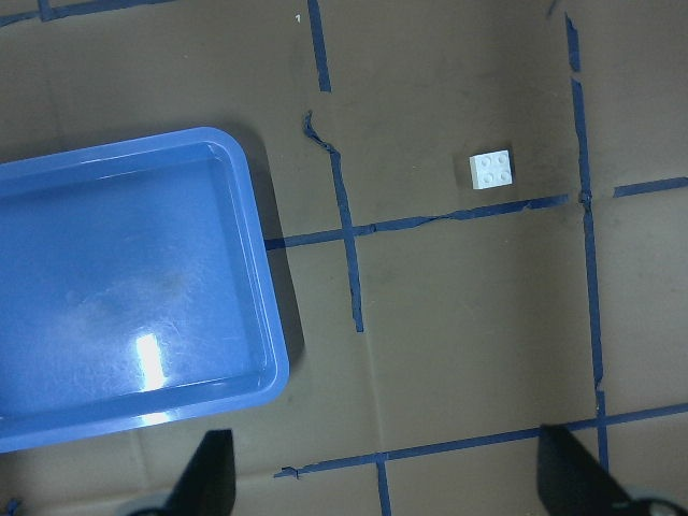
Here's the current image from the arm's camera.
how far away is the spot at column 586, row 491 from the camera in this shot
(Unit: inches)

Around 5 in

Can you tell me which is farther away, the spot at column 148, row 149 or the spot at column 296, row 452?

The spot at column 296, row 452

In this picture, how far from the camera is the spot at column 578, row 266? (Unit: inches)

Around 20 in

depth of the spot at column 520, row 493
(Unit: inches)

Around 21 in

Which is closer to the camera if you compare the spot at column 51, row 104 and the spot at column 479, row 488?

The spot at column 51, row 104

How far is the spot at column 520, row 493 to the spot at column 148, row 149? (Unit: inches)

Around 20 in

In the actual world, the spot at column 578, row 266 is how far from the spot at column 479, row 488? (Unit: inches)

Around 10 in

